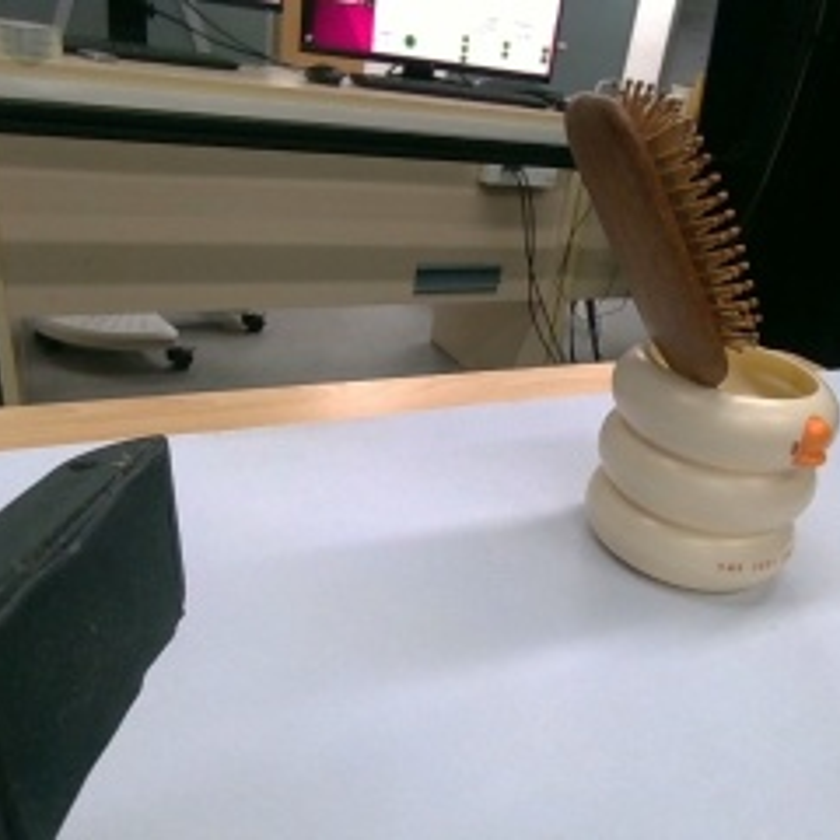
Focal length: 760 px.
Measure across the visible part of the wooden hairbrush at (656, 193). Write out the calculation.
Actual size: about 11.1 cm
Edge pixels: (615, 95), (727, 360)
Size in pixels = sqrt((727 - 615)^2 + (360 - 95)^2) = 288 px
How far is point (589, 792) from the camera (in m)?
0.248
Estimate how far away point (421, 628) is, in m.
0.309
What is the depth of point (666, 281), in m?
0.292
